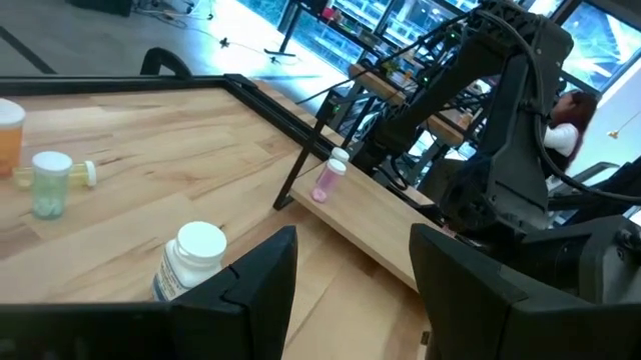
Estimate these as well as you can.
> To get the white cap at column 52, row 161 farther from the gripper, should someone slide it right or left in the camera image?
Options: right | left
left
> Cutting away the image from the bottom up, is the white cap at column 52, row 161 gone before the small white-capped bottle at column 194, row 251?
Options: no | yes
no
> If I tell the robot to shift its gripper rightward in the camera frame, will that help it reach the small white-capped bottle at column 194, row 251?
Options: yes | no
no
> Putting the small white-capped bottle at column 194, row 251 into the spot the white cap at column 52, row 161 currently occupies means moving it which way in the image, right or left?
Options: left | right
left
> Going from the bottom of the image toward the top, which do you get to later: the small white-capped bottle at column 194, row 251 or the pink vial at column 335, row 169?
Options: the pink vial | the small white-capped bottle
the pink vial
